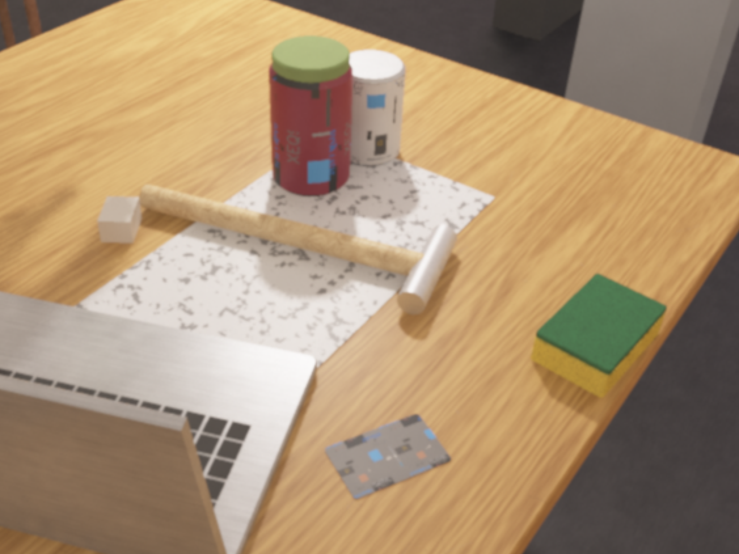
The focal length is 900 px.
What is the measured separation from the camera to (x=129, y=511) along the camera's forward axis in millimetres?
555

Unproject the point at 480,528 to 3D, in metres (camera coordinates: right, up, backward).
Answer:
(0.080, -0.183, -0.660)

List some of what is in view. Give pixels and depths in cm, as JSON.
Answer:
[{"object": "jar", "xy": [311, 114], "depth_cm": 90.1}]

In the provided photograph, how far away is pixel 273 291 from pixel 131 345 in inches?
5.74

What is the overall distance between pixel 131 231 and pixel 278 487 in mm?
340

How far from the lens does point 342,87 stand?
2.949 feet

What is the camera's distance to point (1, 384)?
1.547ft

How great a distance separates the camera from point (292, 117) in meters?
0.906

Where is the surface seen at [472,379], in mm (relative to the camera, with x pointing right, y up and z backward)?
(88, -87, -775)

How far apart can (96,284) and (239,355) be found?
18.0 centimetres

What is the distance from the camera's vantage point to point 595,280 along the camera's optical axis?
32.69 inches

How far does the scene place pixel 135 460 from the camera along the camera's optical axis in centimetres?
49.5

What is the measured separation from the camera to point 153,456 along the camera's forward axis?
1.593 ft

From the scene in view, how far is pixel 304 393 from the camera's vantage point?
2.421 ft

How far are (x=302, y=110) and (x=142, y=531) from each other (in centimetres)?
46.9
